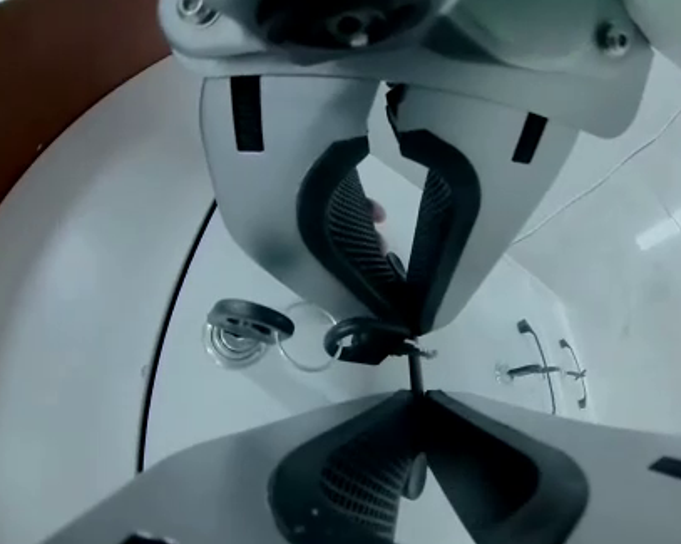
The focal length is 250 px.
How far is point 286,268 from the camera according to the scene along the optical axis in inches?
4.39

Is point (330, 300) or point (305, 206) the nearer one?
point (305, 206)

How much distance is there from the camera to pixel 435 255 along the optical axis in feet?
0.329

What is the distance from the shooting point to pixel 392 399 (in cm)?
8.8

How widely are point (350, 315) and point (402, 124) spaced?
87 millimetres

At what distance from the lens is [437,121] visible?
0.208 feet

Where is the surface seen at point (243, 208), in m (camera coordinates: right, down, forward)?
(-0.036, -0.023, 0.094)

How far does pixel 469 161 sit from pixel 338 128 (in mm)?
42

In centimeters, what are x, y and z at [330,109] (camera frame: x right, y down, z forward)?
(-0.5, -4.5, 6.5)

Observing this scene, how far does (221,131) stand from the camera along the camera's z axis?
74 millimetres

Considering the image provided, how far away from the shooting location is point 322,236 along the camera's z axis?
99 millimetres

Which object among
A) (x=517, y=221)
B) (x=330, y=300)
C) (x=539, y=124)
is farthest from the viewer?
(x=330, y=300)

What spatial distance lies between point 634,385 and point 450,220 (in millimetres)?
602

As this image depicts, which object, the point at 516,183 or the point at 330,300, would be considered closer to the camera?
the point at 516,183

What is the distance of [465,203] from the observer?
83 mm

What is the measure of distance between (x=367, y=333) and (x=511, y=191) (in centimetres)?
7.4

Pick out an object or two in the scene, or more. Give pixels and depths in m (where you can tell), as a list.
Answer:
- dark key (365,338): 0.091 m
- round lock (245,332)

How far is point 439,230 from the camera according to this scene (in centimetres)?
9.5
